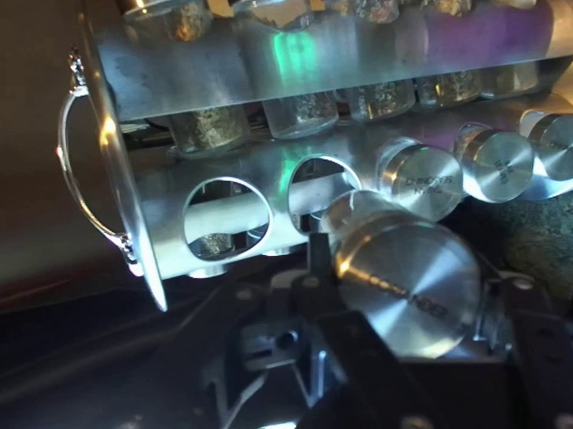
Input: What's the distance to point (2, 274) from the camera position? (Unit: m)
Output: 0.603
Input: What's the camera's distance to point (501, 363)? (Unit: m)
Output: 0.093
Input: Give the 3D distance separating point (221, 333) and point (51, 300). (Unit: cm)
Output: 42.2
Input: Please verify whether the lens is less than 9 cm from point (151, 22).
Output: no
